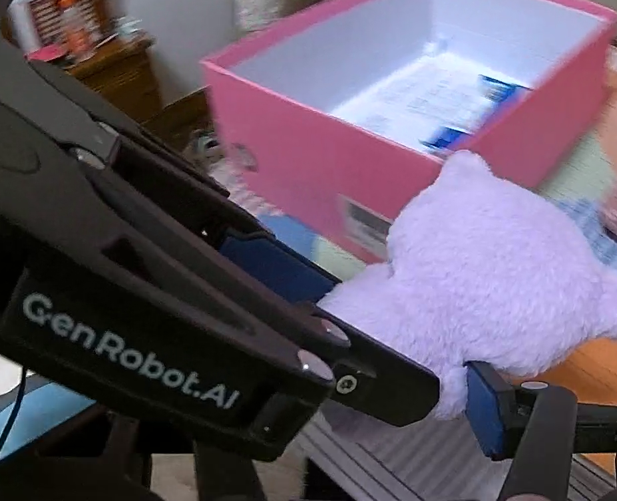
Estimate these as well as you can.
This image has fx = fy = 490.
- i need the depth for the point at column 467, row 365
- Estimated at 132 mm.
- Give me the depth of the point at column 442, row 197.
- Somewhere near 153 mm.
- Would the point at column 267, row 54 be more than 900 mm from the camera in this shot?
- Nope.
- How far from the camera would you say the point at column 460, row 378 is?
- It's roughly 131 mm from the lens.
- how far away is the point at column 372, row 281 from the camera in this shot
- About 149 mm.
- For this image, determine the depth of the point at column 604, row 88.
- 380 mm from the camera.
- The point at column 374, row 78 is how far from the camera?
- The camera is 469 mm from the point at column 374, row 78.
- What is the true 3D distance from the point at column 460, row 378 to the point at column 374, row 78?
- Straight line: 397 mm.
